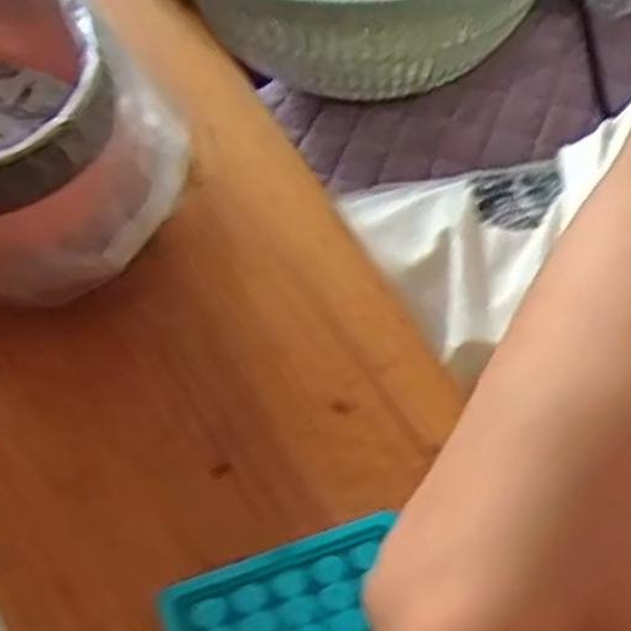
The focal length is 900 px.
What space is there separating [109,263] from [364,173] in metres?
0.22

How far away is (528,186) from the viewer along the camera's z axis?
47.0cm

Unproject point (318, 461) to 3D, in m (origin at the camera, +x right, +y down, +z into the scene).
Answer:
(0.001, 0.061, 0.377)

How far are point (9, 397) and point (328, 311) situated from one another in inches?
5.52

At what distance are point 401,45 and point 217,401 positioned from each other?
0.24 meters

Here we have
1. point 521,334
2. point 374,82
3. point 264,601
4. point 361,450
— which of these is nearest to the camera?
point 521,334

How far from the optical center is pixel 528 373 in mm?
179

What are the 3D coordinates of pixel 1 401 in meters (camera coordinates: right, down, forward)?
(-0.130, 0.039, 0.404)

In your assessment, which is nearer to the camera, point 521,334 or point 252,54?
point 521,334

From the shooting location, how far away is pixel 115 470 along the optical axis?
1.249ft

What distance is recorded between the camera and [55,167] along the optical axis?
380 mm

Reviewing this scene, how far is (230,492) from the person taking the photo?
0.37m

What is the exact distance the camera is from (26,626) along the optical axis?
0.35 m

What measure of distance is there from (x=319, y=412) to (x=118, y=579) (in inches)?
4.16

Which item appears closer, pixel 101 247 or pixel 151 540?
pixel 151 540

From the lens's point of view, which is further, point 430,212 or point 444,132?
point 444,132

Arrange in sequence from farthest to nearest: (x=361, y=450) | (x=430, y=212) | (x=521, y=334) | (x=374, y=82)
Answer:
(x=374, y=82) → (x=430, y=212) → (x=361, y=450) → (x=521, y=334)

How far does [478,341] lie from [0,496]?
212mm

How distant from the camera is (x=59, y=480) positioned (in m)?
0.38

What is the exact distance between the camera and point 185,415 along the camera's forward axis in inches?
15.49

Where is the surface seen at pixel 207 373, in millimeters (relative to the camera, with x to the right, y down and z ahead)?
(-46, 27, 403)

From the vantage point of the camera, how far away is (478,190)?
0.46m

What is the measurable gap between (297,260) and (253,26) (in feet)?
0.53
